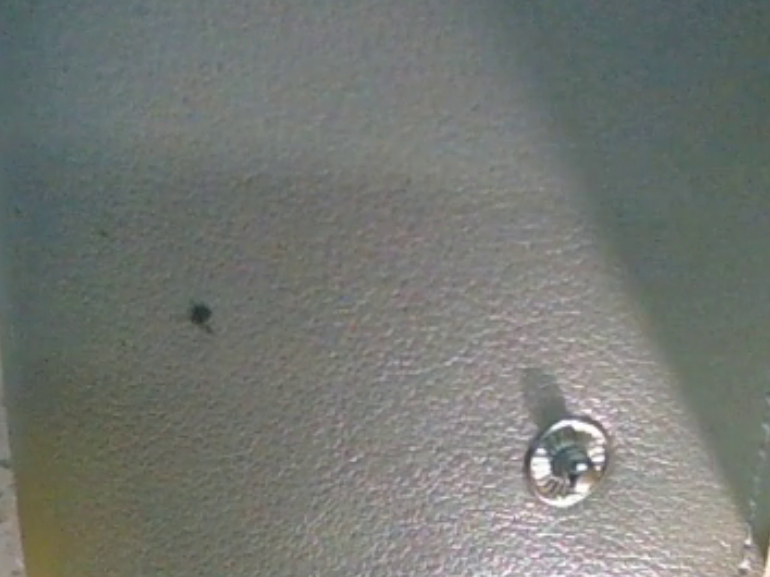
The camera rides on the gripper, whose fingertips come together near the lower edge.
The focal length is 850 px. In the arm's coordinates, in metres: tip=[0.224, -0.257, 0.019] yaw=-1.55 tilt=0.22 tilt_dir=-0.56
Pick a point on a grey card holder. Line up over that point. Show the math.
Grey card holder: pixel (412, 177)
Where the gripper would land: (368, 554)
Error right in the picture ≈ 0.003 m
Error up in the picture ≈ 0.044 m
Picture right, in the arm's axes = (cos(yaw), sin(yaw)) = (cos(-1.55), sin(-1.55)) = (0.021, -1.000)
Picture up, in the arm's axes = (-sin(yaw), cos(yaw)) = (1.000, 0.021)
Move = error right * picture right + error up * picture up = 0.003 * (0.021, -1.000) + 0.044 * (1.000, 0.021) = (0.044, -0.002) m
Target = tip + move = (0.224, -0.257) + (0.044, -0.002) = (0.268, -0.259) m
Length of the move = sqrt(0.044^2 + (-0.002)^2) = 0.044 m
Lined up before the move (within 0.02 m)? 0.044 >= 0.02, so no
